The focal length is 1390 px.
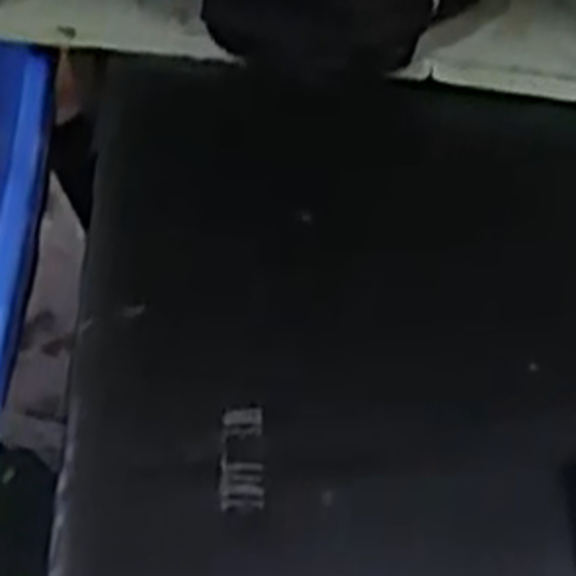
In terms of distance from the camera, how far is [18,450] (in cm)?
153.1

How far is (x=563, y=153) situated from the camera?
61.9 centimetres

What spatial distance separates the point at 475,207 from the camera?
648 millimetres

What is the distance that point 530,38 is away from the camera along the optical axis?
2.072ft

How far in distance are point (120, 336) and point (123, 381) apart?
0.024 meters

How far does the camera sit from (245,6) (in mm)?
600

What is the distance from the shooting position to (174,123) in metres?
0.687

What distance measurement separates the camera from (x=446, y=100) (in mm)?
620

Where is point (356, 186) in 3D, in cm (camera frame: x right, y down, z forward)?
(3.3, -4.9, 67.2)

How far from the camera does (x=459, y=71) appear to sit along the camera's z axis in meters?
0.612

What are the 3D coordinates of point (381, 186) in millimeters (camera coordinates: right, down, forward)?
(45, -48, 669)

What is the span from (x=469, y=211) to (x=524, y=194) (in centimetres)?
2.7

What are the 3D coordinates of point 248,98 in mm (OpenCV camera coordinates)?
(-18, -88, 658)

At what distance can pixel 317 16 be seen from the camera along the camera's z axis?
59.6 cm
